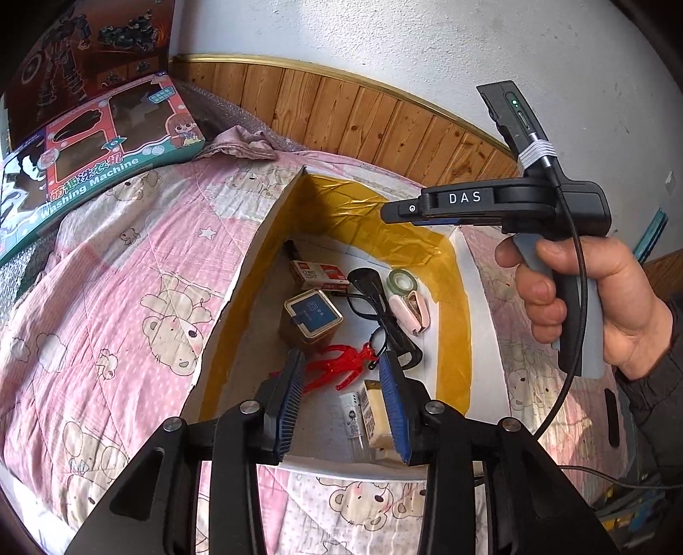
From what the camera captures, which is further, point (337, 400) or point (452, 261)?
point (452, 261)

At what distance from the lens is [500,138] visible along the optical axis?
1.660 feet

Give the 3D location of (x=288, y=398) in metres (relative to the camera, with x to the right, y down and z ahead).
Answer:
(-0.019, 0.038, 0.086)

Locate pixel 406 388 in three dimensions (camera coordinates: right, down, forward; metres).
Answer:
(0.025, 0.037, 0.092)

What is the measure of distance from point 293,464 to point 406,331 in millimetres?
259

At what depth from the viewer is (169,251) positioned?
0.30 meters

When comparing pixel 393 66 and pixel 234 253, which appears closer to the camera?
pixel 234 253

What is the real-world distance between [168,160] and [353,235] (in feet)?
1.20

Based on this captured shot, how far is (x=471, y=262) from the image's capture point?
280 mm

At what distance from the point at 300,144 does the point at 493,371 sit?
633mm

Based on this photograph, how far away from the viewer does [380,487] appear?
0.20m

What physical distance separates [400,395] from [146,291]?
0.32m

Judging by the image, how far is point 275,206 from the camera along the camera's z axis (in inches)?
9.34

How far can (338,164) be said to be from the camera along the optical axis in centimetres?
59.3

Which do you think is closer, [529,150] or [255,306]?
[529,150]

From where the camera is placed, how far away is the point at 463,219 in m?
0.16

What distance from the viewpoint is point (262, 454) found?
6.4 cm

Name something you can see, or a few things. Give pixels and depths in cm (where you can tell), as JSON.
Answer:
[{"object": "cardboard box", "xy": [483, 325], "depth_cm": 23.1}, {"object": "toy box", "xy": [103, 171]}]
